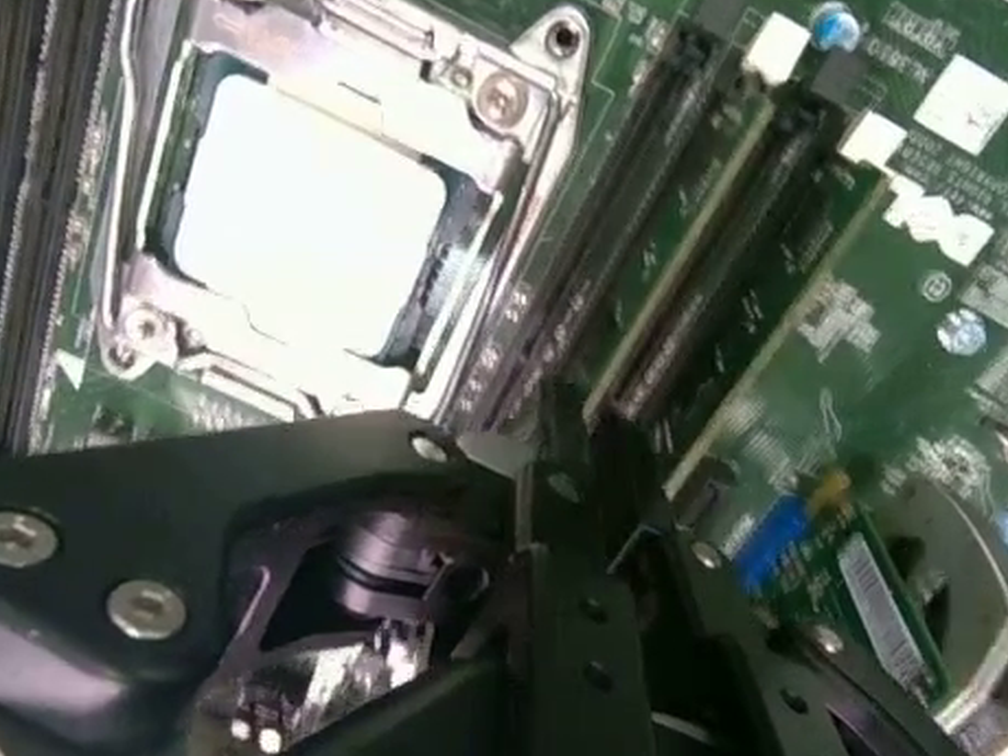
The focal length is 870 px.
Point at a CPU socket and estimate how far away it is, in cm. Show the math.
Position in the image: (338, 165)
Opposite edges: (115, 164), (539, 221)
Apparent size = √((539 - 115)² + (221 - 164)²) = 428 px
Real size ≈ 7.9 cm
Distance from the camera = focal length · real size / apparent size = 870 · 7.9 / 428 = 16.1 cm
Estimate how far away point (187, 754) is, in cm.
7.4
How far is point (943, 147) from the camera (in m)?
0.150
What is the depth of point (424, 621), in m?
0.113
